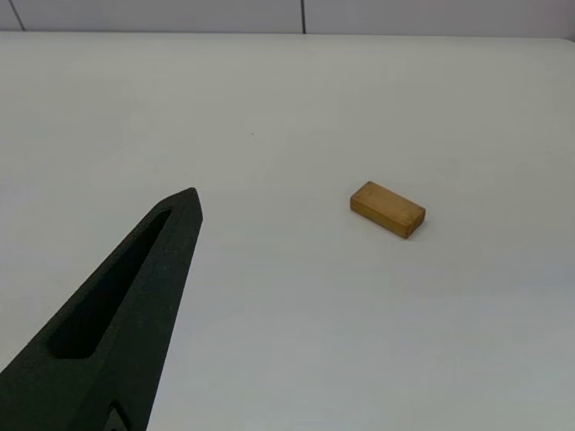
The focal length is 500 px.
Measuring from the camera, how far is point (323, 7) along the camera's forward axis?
690 mm

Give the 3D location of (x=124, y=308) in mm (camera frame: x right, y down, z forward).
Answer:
(-27, 16, 89)

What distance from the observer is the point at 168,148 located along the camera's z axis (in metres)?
0.541

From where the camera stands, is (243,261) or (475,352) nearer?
(475,352)

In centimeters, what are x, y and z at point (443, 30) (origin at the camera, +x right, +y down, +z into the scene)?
(22.1, -26.0, 68.9)

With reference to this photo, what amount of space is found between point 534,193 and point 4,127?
565 millimetres

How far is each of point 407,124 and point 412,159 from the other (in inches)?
2.60

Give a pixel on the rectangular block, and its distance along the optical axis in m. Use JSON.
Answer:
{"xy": [387, 208], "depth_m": 0.417}

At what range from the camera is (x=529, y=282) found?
37.0 centimetres

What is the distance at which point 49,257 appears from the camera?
435 mm

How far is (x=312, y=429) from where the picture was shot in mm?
304

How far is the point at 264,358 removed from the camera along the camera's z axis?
34.5 centimetres

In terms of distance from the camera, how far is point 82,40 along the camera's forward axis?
2.476 ft

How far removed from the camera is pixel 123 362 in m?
0.084

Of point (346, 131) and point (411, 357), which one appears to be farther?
point (346, 131)

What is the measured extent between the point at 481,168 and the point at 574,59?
0.969 feet

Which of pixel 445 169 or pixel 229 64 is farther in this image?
pixel 229 64

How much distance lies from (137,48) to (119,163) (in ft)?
0.883
